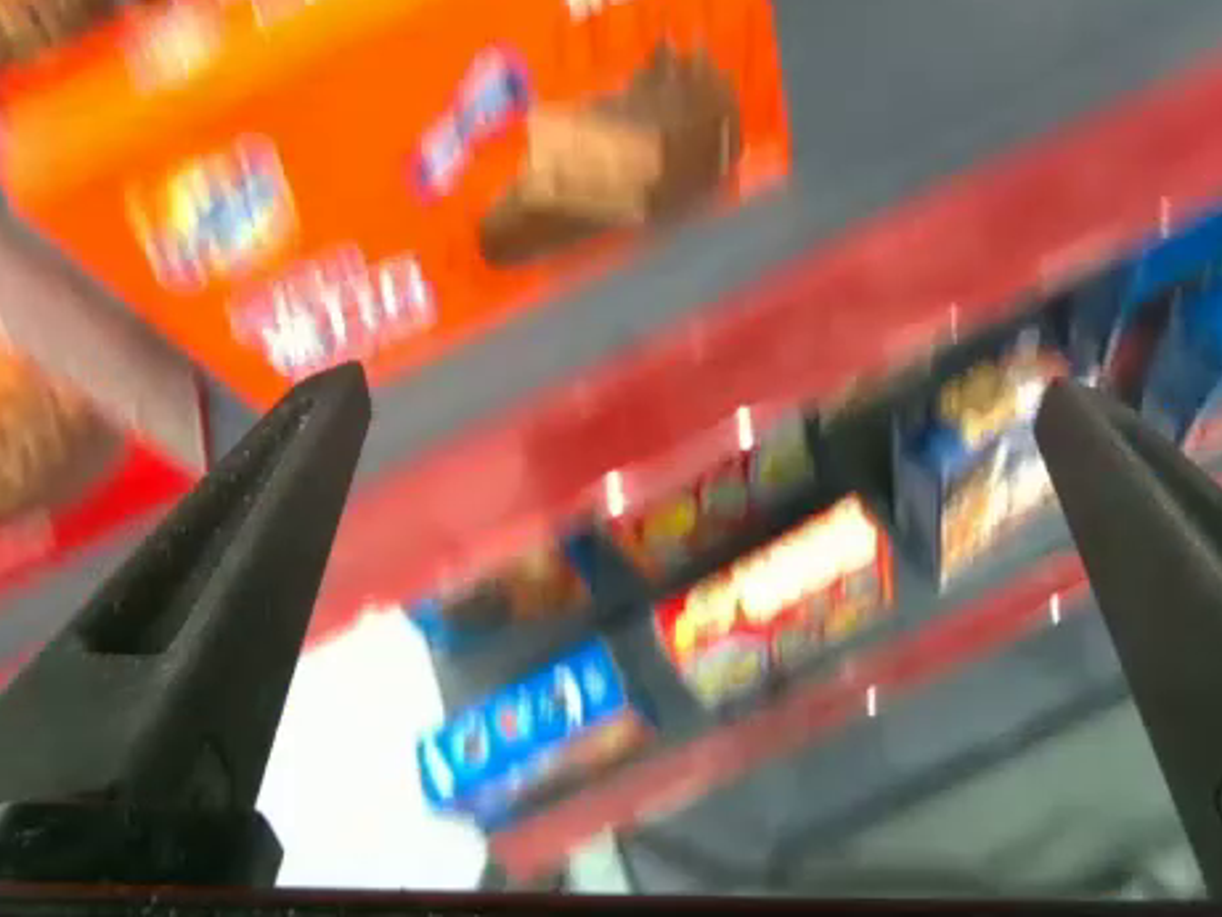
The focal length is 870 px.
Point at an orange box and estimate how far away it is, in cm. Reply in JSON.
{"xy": [335, 152], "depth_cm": 21.3}
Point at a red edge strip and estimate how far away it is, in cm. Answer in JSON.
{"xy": [931, 271], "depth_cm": 28.1}
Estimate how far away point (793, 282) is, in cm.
26.8
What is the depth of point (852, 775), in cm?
106.0
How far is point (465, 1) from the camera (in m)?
0.194
